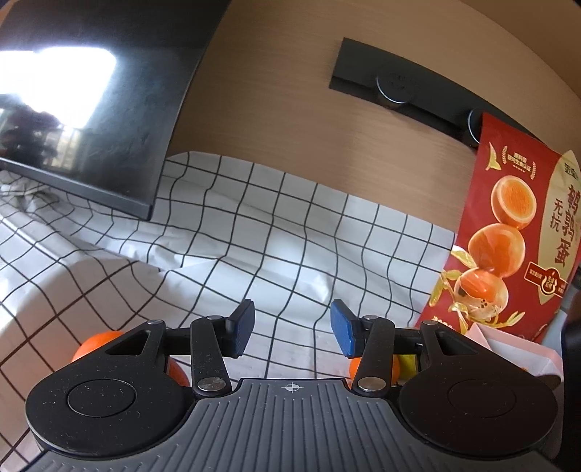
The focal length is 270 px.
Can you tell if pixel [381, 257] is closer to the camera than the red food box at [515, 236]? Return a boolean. False
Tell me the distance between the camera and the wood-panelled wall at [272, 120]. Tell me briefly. About 36.0 cm from the camera.
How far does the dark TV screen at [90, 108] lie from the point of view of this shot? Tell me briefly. It's roughly 23.4 cm from the lens.
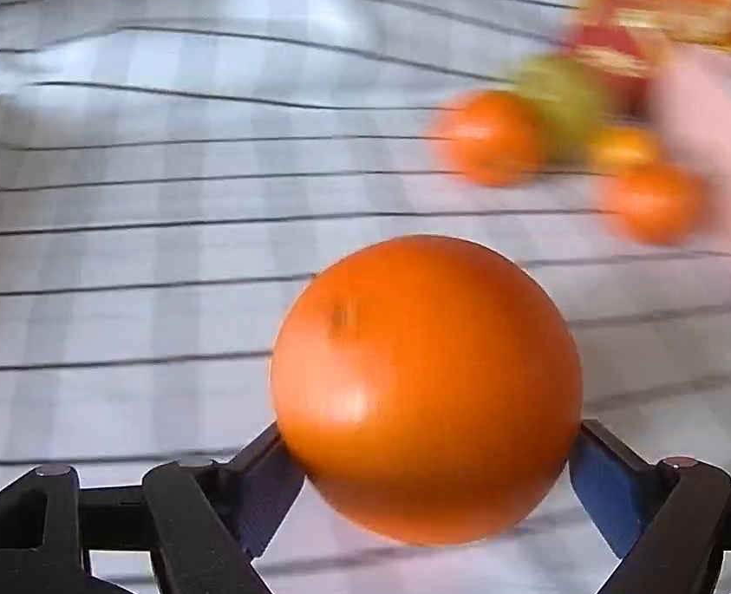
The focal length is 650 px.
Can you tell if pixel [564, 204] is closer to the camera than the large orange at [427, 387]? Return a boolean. False
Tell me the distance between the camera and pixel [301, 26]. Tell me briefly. About 35.1 cm from the camera.
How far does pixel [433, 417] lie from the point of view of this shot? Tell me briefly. It's roughly 10.7 cm from the lens.
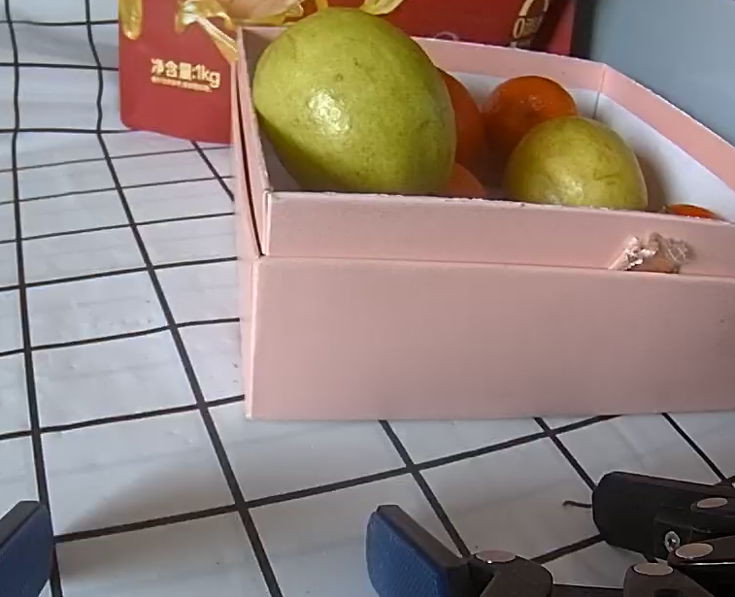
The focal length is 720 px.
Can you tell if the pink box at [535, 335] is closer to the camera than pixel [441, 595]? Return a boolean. False
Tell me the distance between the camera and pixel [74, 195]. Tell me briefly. About 30.6 cm from the camera.
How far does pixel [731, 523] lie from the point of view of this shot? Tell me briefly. It's roughly 13.0 cm from the lens.
